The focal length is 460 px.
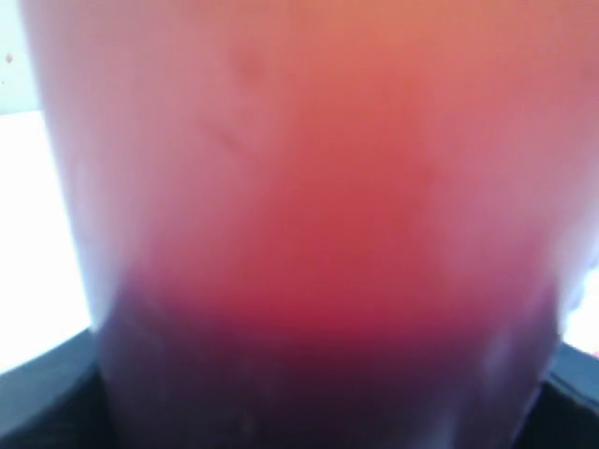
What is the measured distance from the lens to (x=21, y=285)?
166mm

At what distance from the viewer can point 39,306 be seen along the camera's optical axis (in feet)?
0.523

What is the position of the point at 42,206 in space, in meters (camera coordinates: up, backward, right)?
(-0.001, -0.206, -0.113)

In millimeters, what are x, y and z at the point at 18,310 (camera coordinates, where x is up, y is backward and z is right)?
(-36, -157, -94)

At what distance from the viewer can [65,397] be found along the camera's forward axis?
0.226 feet

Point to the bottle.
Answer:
(309,187)

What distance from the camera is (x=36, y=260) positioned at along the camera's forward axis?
0.178 metres

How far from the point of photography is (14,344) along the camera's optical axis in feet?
0.477

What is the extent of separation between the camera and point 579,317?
185 millimetres

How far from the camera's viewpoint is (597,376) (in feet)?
0.243

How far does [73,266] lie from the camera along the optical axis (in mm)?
178
